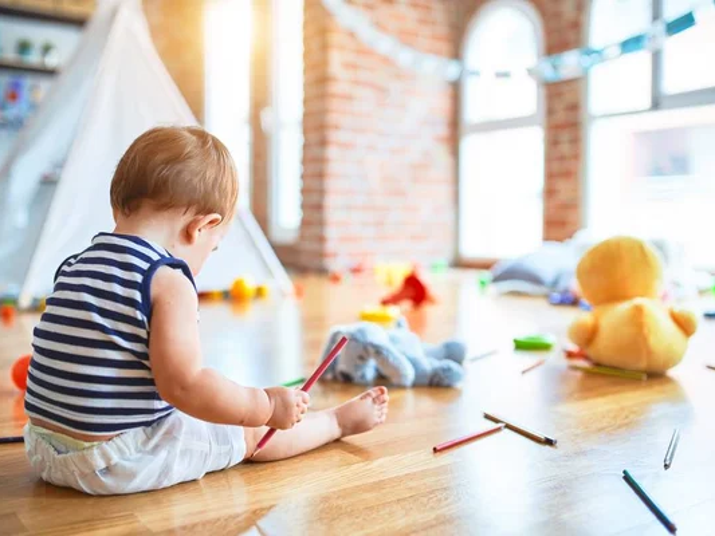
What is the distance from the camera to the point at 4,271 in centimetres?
261

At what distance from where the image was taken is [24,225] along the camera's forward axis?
2703 mm

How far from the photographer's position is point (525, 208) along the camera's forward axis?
393 cm

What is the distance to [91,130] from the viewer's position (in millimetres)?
2417

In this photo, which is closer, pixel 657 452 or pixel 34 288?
pixel 657 452

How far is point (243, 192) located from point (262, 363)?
11.5 feet

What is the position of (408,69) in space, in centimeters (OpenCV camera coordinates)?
(28, -108, 413)

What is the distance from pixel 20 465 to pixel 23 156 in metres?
2.02

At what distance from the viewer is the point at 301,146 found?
13.9 ft

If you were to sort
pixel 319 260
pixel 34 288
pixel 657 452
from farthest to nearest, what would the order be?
1. pixel 319 260
2. pixel 34 288
3. pixel 657 452

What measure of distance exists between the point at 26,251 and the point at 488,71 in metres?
1.75

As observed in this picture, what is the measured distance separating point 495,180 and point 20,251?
2.42m

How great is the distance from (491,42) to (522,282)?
5.26 ft

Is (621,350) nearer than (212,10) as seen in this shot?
Yes

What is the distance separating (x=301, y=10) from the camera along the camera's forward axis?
14.0 ft

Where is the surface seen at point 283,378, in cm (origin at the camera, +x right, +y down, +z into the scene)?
(-14, 21, 144)

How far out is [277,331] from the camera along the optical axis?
2.00 meters

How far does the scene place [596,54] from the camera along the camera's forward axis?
244cm

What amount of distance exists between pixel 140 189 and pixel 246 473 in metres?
0.35

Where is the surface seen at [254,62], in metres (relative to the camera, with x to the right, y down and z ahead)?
(-0.64, -1.27, 4.70)

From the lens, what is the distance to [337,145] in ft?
12.8

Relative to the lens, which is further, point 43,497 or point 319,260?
point 319,260

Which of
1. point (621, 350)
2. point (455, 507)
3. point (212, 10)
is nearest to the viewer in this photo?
point (455, 507)
